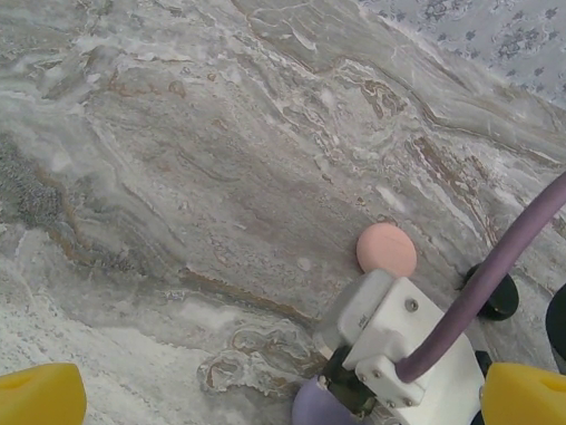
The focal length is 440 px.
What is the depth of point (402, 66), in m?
0.48
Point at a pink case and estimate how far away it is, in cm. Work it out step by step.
Pixel: (386, 249)
Edges: (357, 245), (416, 251)
Size in pixels = sqrt((416 - 357)^2 + (251 - 245)^2) = 59 px
True size ≈ 4.8 cm
Distance from the camera = focal length * true size / size in pixels = 440 * 4.8 / 59 = 35.8 cm
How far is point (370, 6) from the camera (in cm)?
51.9
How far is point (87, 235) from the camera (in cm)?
26.4
